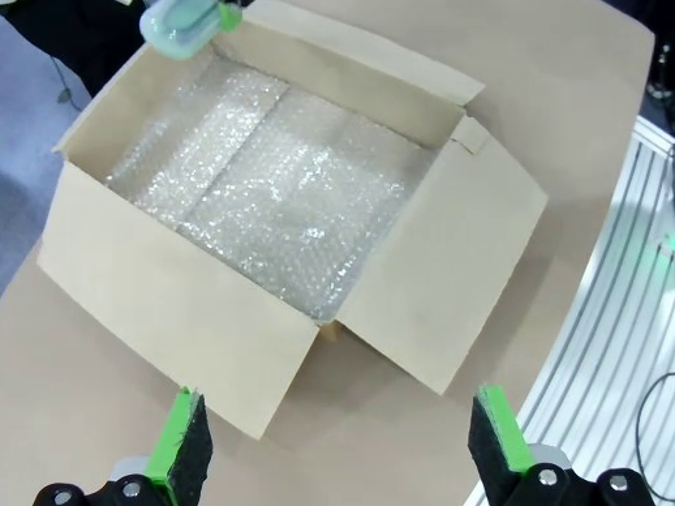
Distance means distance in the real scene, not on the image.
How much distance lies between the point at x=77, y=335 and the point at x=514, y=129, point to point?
584 mm

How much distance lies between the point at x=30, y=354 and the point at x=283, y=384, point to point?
340 mm

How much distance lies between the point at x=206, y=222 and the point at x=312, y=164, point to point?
137 mm

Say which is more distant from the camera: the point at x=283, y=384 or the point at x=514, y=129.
the point at x=514, y=129

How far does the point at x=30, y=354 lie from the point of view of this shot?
482 mm

